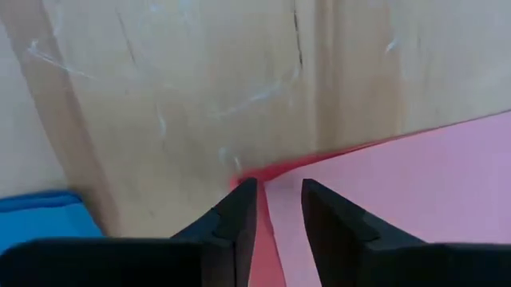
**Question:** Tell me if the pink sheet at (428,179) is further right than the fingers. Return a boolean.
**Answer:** True

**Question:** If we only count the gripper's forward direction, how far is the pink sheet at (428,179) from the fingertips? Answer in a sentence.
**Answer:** The fingertips would draw even with the pink sheet at (428,179) after a forward move of 15 millimetres.

